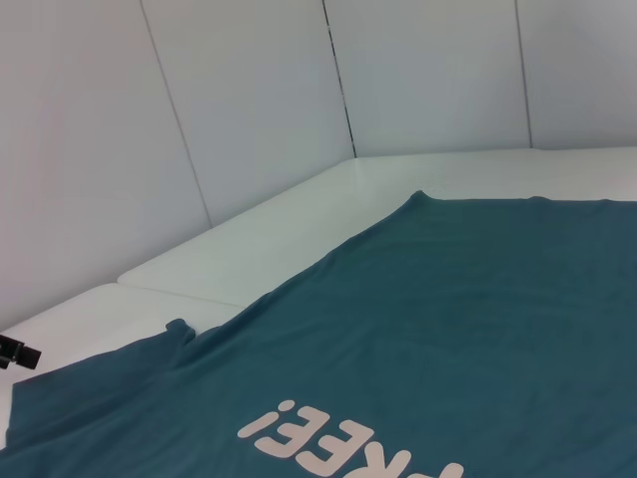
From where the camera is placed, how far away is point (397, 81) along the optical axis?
1130 mm

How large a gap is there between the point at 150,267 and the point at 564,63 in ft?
2.286

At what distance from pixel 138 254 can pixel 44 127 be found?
0.776ft

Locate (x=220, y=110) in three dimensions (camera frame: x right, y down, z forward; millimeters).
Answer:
(-181, -229, 1054)

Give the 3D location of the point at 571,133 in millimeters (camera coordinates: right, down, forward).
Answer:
(386, -167, 950)

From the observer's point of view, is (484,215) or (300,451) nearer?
(300,451)

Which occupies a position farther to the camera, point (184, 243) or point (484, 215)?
point (184, 243)

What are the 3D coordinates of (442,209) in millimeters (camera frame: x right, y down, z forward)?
(166, -44, 847)

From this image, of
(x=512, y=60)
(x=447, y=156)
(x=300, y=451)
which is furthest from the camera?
(x=447, y=156)

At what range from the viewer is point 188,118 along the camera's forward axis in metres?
1.014

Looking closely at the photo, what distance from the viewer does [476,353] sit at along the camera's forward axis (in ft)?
1.612

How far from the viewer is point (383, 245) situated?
0.772 metres

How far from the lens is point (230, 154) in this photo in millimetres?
1080

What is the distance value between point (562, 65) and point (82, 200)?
744 mm

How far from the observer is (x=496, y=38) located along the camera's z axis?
0.961 meters

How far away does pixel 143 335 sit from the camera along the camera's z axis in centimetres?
69.3

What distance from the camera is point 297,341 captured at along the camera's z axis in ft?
1.907

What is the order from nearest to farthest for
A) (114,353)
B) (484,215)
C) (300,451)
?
(300,451), (114,353), (484,215)

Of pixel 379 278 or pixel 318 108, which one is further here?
pixel 318 108

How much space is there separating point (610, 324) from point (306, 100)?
824 mm

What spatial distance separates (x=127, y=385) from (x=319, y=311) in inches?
7.90

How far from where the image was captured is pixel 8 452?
51.6cm

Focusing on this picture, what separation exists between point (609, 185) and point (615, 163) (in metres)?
0.093
